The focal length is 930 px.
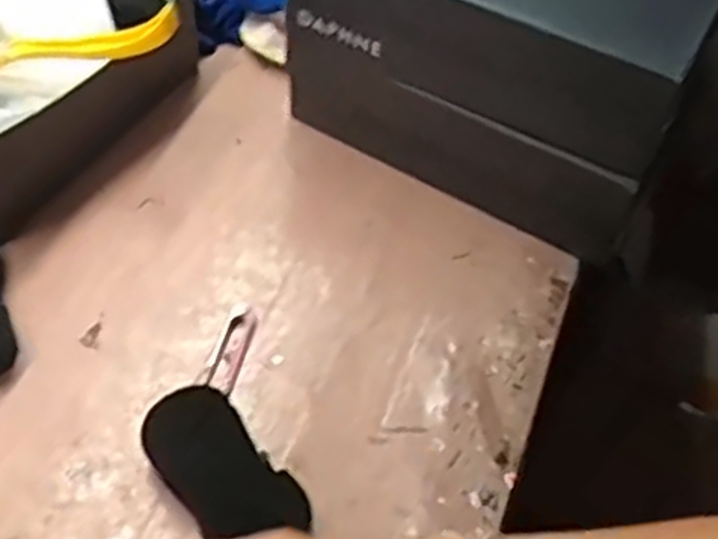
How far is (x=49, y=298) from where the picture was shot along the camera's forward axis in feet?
2.200

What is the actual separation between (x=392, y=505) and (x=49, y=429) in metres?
0.227

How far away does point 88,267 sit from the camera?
0.701 m

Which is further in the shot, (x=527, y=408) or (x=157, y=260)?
(x=157, y=260)

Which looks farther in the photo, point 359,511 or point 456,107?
point 456,107

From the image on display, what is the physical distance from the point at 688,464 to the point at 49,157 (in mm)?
714

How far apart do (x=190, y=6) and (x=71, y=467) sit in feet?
1.353

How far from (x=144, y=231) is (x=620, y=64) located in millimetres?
379

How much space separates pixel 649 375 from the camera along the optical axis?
977mm

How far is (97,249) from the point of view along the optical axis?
71.6 cm

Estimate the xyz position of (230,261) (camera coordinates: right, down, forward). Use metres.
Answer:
(-0.099, -0.006, 0.713)

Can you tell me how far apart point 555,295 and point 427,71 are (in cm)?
19.1

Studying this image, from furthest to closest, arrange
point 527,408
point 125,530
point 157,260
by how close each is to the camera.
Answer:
point 157,260
point 527,408
point 125,530

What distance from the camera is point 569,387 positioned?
98.1cm

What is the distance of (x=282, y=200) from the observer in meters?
0.750

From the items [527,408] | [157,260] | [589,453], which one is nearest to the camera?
[527,408]

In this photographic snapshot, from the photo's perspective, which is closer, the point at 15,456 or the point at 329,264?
the point at 15,456

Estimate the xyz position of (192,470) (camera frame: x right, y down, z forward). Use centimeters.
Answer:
(-10.2, 12.2, 57.6)

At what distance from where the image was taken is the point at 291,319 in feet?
2.213

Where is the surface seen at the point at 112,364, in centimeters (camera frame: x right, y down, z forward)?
(-17.0, 6.5, 64.5)

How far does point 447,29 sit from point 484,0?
0.041 m

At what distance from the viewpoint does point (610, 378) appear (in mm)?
964

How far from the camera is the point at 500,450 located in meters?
0.621
